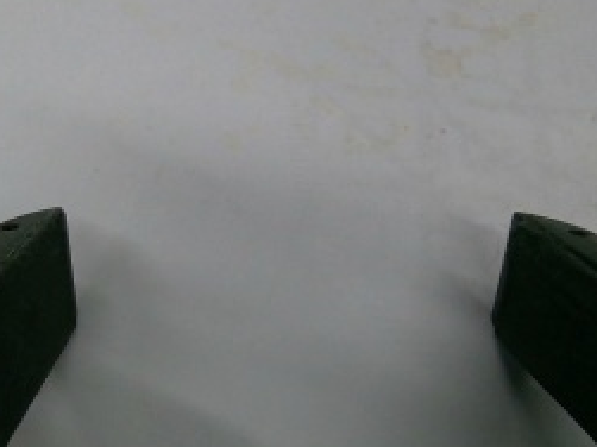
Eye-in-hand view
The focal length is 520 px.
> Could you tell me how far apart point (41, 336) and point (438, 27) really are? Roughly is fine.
approx 13 centimetres
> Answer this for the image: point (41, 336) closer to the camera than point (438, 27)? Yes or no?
Yes.
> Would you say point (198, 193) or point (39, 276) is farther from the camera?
Point (198, 193) sits farther back.
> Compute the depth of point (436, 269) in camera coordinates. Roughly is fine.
Somewhere near 12 centimetres.
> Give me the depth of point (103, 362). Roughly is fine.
Approximately 10 centimetres.
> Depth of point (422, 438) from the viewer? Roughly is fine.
10 centimetres, roughly.
